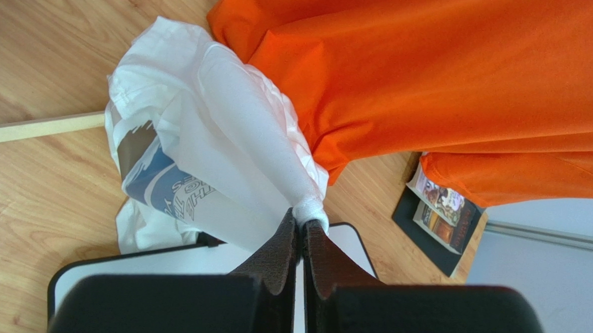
### Pick the nearer of the surface at (401,140) and the surface at (495,146). Answer in a sentence.
The surface at (495,146) is nearer.

### Which sits further from the lens, the surface at (580,271) or the surface at (1,186)? Answer in a sentence.
The surface at (580,271) is the farther one.

### In three-dimensional space, how far apart are the surface at (442,176) and the surface at (401,140)? Tell me briefly.
About 8.4 cm.

### When you look at this picture and think about how far things are from the camera, which would you say is nearer, the surface at (405,131) or the surface at (35,157)? Tell me briefly.
Going with the surface at (35,157).

### Looking at this photo, what's the depth of the surface at (442,176)? Answer in a sentence.
The depth is 44.7 cm.

### Based on this photo, what's the distance between the surface at (1,186) and the surface at (580,271)? Answer in a sentence.
The distance is about 112.5 cm.

